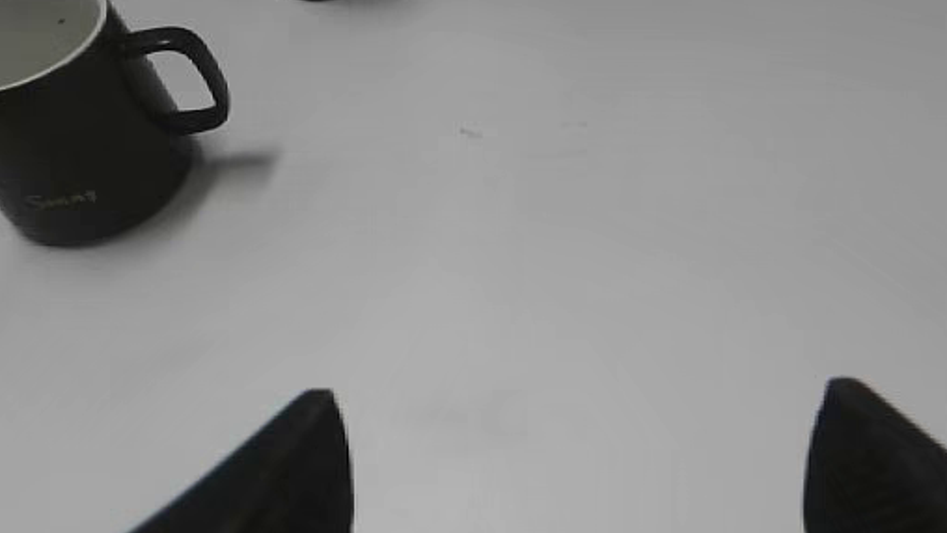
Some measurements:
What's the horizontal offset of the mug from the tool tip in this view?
left: 20.1 cm

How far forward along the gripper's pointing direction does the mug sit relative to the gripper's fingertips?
28.0 cm

